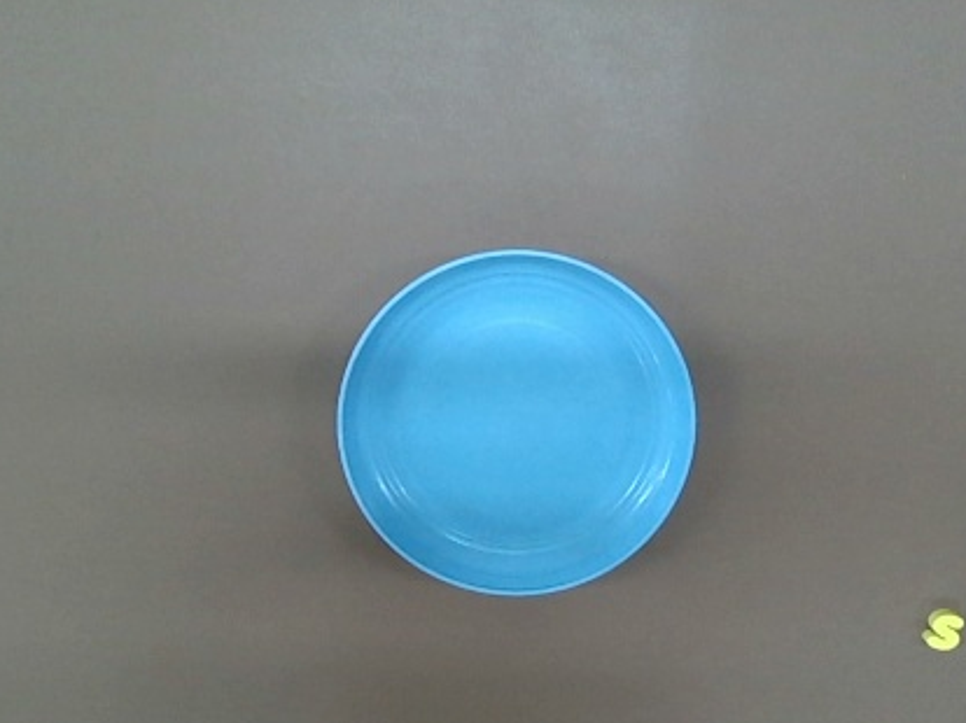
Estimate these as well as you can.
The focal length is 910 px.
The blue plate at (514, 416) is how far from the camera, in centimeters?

51.6 cm.

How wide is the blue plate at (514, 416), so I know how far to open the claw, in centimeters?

19.5 cm.

